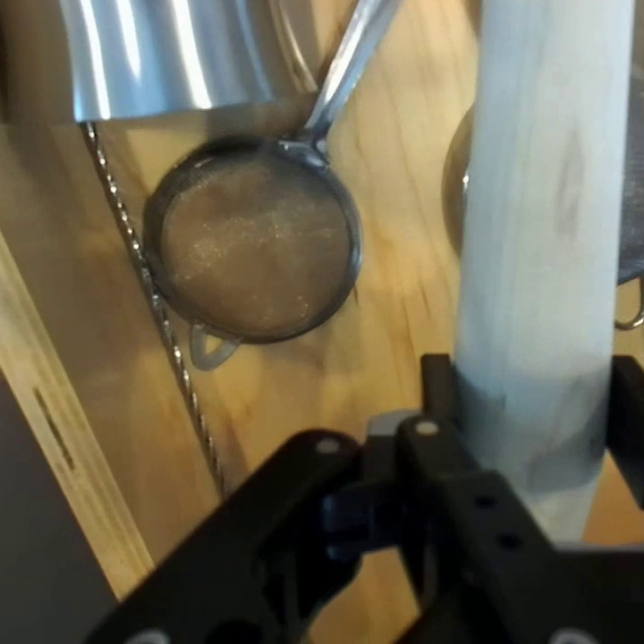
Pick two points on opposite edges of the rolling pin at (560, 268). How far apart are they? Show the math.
Physical size ≈ 3.6 cm
Endpoints: (461, 261), (617, 272)
Apparent size = √((617 - 461)² + (272 - 261)²) = 156 px
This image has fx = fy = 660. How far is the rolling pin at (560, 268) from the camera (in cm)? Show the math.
Distance = focal length · physical size / apparent size = 660 · 3.6 / 156 = 15.2 cm
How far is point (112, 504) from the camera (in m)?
0.166
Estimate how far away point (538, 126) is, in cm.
13.9
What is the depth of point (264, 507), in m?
0.100
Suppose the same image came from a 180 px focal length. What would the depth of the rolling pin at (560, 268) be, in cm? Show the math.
Distance = focal length · physical size / apparent size = 180 · 3.6 / 156 = 4.2 cm
